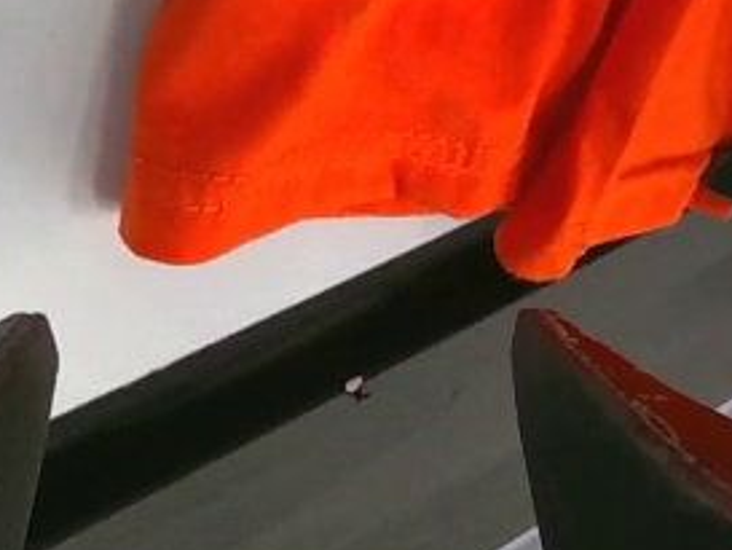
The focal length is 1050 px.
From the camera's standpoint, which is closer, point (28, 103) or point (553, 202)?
point (28, 103)

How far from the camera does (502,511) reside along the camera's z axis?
0.356m

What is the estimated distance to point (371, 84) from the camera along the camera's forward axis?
182mm

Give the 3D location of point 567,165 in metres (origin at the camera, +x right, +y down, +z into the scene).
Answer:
(0.041, -0.024, 0.221)

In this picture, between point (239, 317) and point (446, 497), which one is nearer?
point (239, 317)

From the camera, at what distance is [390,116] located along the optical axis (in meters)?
0.190

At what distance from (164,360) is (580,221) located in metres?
0.094

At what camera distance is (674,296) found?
337 mm

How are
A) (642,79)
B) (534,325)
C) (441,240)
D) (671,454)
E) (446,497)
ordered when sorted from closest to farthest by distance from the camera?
(671,454) < (534,325) < (642,79) < (441,240) < (446,497)

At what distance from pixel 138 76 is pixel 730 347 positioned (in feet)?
0.913

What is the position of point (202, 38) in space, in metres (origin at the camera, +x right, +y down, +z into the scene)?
(-0.026, -0.037, 0.160)

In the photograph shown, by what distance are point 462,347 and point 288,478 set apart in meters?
0.058

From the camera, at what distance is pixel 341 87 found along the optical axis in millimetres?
176

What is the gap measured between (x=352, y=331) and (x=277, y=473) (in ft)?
0.137

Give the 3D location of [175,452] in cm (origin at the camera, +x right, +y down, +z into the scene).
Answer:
(-4.5, 4.1, 24.5)

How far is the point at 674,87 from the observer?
244 mm

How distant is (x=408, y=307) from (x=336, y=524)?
0.071 m

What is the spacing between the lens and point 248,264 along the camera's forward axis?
0.221 meters

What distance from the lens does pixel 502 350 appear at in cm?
29.7

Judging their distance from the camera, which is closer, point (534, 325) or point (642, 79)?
point (534, 325)

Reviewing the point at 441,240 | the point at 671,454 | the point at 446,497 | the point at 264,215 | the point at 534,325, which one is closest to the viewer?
the point at 671,454

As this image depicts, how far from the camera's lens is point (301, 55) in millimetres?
165

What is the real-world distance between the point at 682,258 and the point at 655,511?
0.242 m
